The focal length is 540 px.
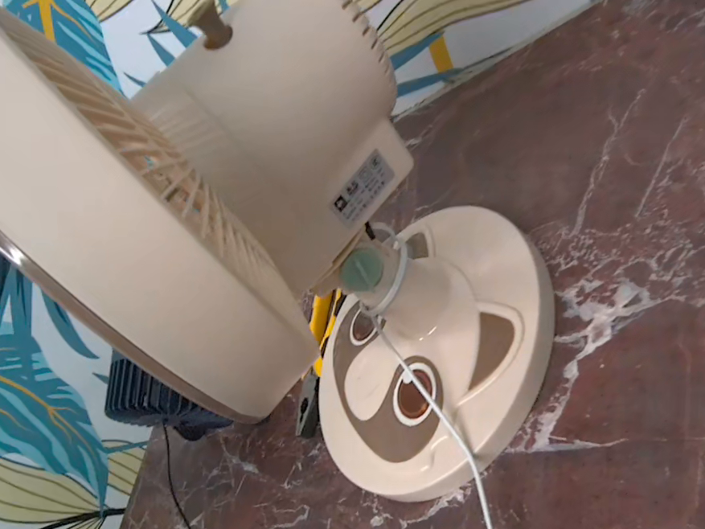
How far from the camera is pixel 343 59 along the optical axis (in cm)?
27.5

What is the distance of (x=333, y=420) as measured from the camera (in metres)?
0.439

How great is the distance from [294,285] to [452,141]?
0.877 ft

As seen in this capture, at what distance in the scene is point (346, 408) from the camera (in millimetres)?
432

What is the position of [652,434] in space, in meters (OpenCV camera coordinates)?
(0.158, 0.084, 0.270)

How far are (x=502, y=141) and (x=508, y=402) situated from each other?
0.745ft

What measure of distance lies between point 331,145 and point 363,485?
0.756ft

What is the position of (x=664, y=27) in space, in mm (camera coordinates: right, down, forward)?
(219, -152, 387)

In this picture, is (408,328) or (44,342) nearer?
(408,328)

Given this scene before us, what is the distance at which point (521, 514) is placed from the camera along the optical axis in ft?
0.998

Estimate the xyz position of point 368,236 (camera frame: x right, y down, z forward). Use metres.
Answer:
(0.012, -0.015, 0.362)

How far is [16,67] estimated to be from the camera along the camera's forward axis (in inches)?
7.70

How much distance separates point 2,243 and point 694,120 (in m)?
0.368

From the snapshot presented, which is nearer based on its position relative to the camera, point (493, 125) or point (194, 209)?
point (194, 209)

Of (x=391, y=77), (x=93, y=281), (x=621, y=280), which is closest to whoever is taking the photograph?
(x=93, y=281)

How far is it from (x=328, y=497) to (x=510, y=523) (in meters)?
0.178

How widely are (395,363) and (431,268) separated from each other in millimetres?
73

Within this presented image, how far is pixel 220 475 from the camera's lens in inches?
22.80

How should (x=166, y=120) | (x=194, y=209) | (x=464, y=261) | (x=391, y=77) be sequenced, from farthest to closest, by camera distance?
1. (x=464, y=261)
2. (x=391, y=77)
3. (x=166, y=120)
4. (x=194, y=209)

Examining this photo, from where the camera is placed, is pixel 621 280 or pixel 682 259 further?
pixel 621 280

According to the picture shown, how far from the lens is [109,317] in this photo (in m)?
0.198

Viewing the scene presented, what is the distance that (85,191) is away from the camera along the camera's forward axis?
0.192 meters

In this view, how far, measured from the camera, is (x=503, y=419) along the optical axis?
12.83 inches
